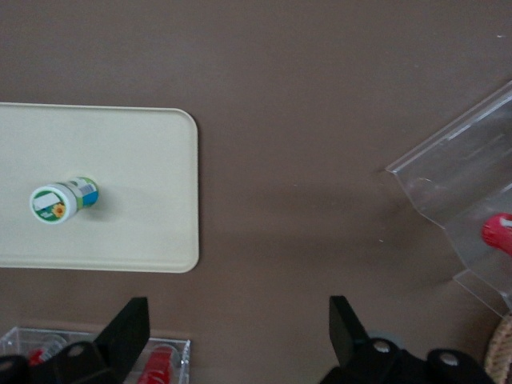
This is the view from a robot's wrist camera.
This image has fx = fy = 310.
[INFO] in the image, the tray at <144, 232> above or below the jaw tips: above
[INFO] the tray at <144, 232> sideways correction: 183mm to the left
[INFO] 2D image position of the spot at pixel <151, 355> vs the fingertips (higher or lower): lower
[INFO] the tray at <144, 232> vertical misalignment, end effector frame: 58mm down
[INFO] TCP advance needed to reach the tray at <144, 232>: 350mm
